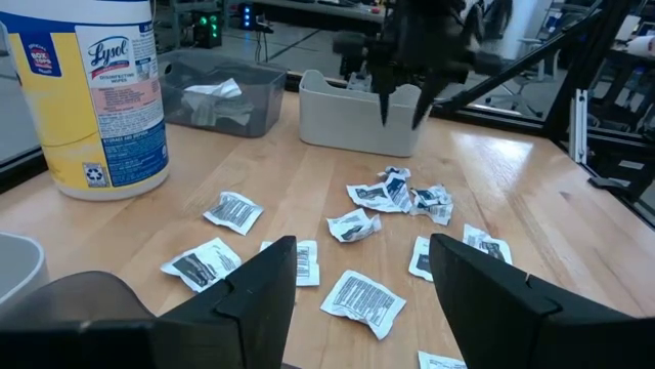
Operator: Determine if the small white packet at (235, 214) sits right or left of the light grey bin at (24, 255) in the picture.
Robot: Right
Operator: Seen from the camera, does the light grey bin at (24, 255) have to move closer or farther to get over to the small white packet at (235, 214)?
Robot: Farther
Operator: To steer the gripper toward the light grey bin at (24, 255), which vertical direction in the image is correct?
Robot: Down
